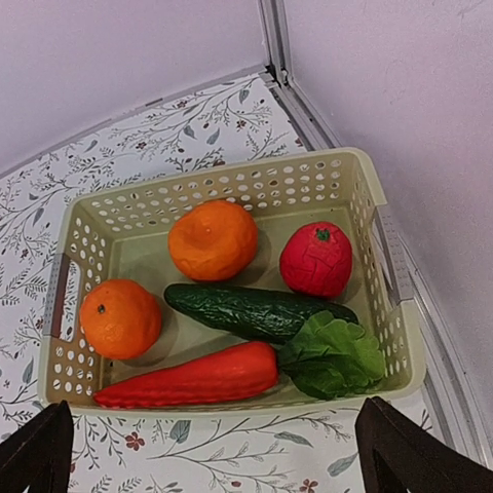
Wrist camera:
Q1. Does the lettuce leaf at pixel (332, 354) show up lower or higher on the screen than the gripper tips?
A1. higher

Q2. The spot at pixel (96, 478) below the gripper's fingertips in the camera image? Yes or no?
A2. yes

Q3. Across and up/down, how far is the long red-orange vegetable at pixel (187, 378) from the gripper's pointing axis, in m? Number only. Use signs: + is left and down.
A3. (0.019, 0.128)

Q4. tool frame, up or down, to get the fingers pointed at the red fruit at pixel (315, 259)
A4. down

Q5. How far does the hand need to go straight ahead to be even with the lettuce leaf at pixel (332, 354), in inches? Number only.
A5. 5.1

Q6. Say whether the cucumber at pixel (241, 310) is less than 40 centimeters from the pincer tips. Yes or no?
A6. yes

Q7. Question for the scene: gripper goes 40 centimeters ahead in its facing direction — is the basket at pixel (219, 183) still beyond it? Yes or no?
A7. no

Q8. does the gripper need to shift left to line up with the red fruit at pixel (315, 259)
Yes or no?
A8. no

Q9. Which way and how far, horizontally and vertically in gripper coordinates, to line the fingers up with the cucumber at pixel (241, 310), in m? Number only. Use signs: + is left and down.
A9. (-0.026, 0.084)

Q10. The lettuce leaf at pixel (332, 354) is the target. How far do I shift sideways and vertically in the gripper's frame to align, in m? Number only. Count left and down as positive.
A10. (-0.095, 0.098)

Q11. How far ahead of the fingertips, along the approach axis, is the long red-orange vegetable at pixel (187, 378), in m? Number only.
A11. 0.139

